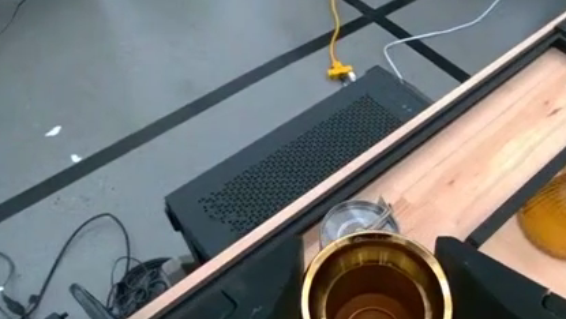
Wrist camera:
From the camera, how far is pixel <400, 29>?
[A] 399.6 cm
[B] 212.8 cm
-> B
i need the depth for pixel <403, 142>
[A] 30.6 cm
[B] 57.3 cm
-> B
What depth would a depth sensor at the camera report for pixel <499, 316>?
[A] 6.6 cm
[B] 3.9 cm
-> A
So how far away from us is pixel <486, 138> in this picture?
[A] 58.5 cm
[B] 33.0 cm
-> A
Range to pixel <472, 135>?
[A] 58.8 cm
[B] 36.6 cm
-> A
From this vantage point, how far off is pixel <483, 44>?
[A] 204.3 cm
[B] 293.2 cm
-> A
